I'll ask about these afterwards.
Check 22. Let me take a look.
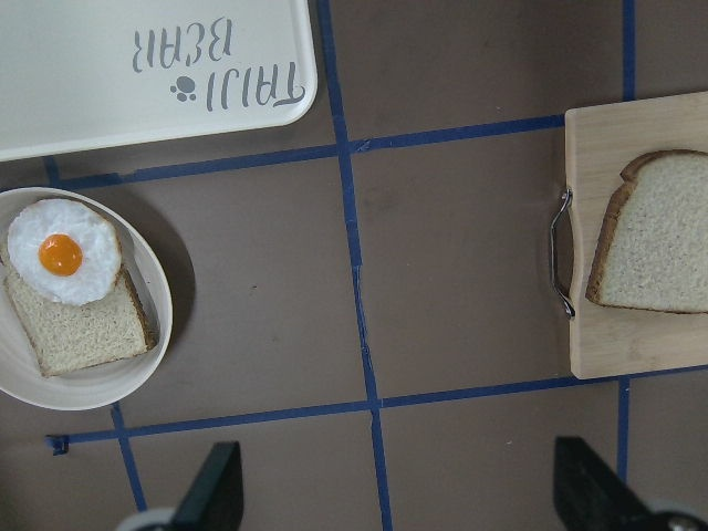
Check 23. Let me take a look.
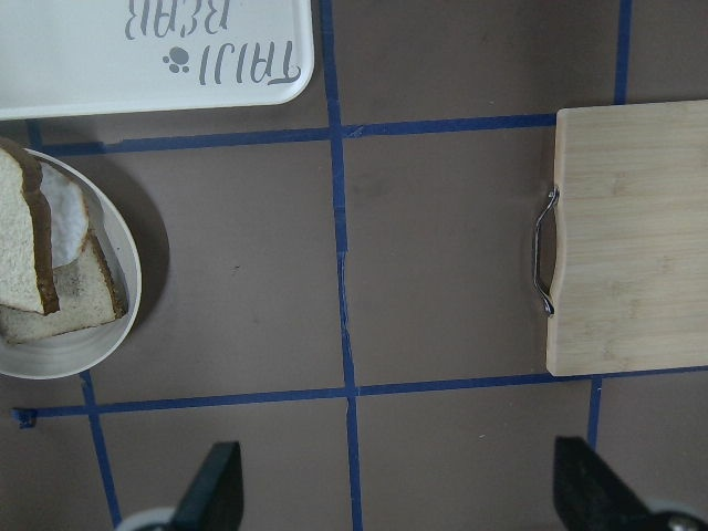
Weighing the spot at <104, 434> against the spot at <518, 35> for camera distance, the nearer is the spot at <518, 35>.
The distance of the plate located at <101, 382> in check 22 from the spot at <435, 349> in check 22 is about 30.6 cm.
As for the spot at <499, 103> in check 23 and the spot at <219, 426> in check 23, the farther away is the spot at <219, 426> in check 23.
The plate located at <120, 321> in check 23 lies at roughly 44.5 cm from the camera.
